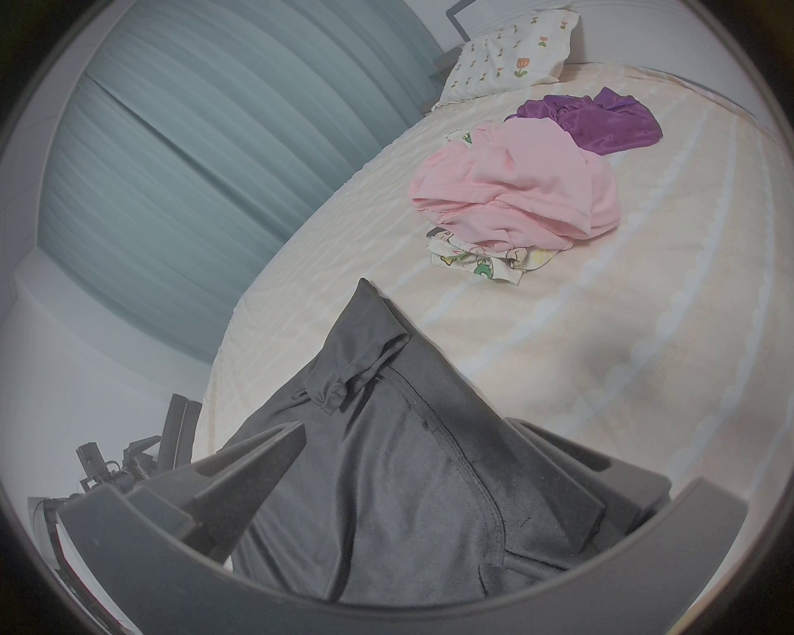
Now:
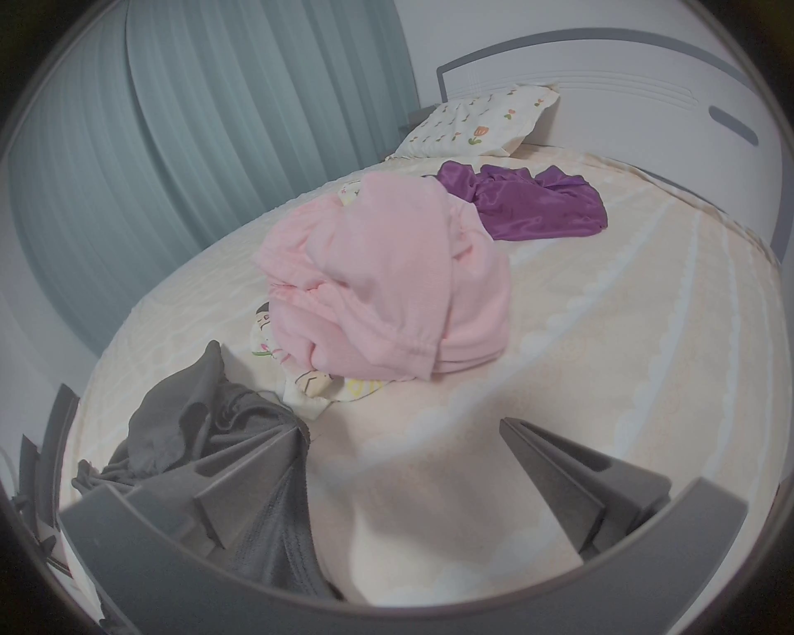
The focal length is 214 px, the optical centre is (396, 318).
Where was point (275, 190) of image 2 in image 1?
[334, 170]
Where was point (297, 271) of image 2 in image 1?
[475, 191]
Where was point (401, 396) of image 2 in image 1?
[569, 258]
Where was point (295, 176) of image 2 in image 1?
[348, 151]
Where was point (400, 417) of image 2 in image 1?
[574, 268]
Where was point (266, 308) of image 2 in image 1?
[439, 229]
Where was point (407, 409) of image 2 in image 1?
[576, 263]
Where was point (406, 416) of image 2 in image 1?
[577, 267]
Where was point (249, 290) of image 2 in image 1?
[384, 238]
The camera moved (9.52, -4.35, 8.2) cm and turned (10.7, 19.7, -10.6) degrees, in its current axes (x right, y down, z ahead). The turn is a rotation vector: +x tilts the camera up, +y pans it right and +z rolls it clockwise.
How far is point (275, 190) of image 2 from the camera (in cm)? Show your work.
Same point in image 1: (334, 170)
Lens distortion: too large to triangulate
Estimated depth ~ 104.4 cm
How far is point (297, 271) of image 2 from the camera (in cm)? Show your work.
Same point in image 1: (475, 191)
Lens distortion: too large to triangulate
Estimated depth ~ 14.0 cm
